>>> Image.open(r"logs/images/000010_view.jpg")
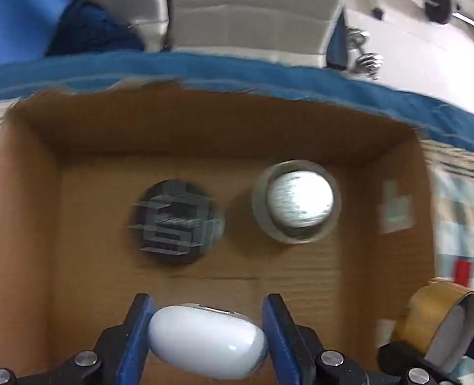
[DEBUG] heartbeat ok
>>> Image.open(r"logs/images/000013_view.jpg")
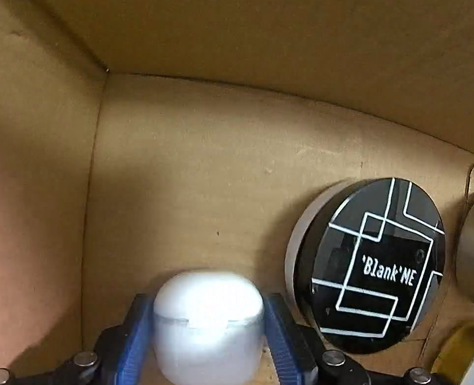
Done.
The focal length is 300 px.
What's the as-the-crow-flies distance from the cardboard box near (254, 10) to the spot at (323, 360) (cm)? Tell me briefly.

The distance is about 9.3 centimeters.

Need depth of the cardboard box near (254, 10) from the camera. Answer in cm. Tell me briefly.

Its depth is about 6.5 centimeters.

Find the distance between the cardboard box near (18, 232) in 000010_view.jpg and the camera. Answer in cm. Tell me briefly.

Maybe 18.9 centimeters.

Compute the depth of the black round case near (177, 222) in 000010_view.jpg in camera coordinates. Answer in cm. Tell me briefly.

I'd say 24.6 centimeters.

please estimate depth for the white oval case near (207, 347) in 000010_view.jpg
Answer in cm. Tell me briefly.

About 9.5 centimeters from the camera.

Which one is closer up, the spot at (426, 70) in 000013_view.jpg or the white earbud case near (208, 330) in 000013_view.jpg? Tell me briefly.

The spot at (426, 70) in 000013_view.jpg, I think.

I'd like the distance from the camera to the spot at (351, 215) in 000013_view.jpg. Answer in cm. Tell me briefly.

Roughly 10.2 centimeters.

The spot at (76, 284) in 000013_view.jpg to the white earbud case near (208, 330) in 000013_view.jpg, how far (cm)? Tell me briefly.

Estimated: 6.2 centimeters.

